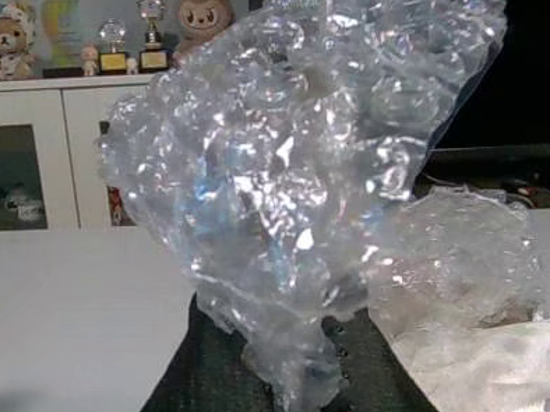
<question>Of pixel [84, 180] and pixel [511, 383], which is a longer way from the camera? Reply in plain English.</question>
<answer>Probably pixel [84, 180].</answer>
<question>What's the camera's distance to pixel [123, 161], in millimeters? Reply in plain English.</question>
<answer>That's 85 mm.</answer>
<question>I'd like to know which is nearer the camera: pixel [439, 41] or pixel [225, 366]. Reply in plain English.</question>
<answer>Should be pixel [225, 366].</answer>
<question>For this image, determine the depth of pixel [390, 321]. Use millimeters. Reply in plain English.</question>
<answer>Approximately 117 mm.</answer>
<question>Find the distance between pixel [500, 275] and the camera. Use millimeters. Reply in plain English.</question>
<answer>Pixel [500, 275] sits about 123 mm away.</answer>
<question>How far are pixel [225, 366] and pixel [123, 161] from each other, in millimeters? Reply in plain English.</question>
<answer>I'd say 36 mm.</answer>
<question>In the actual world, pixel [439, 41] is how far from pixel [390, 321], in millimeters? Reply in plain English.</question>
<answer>Around 54 mm, point to point.</answer>
